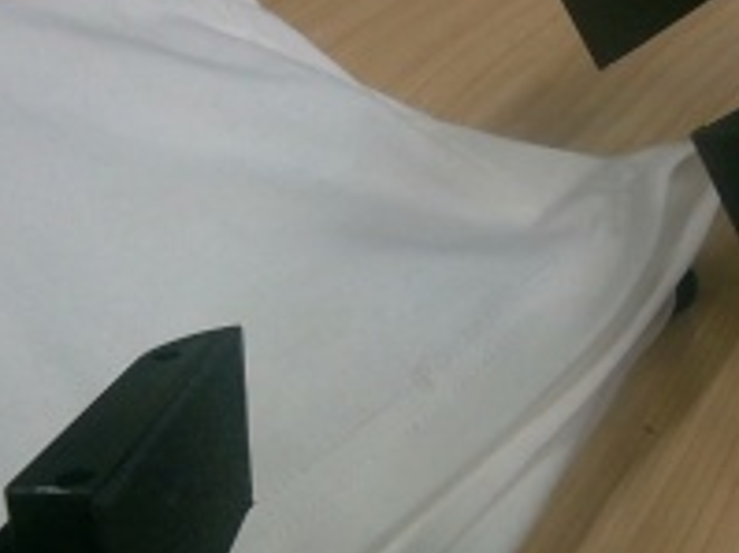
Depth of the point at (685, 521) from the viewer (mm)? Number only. 150
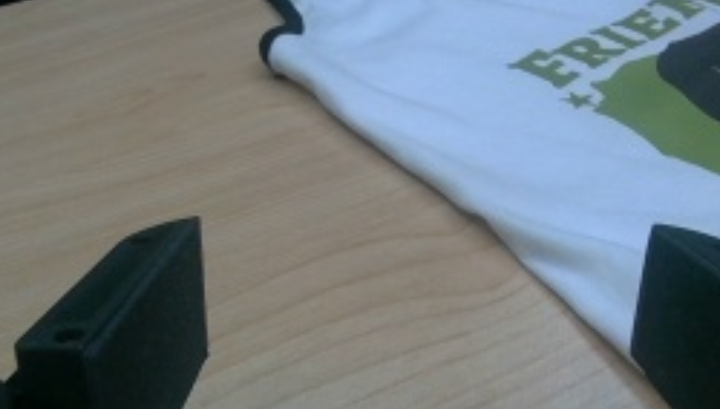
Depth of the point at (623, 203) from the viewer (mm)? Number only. 186
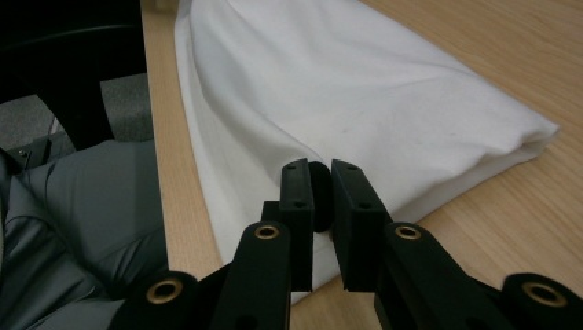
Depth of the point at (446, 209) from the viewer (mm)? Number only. 151
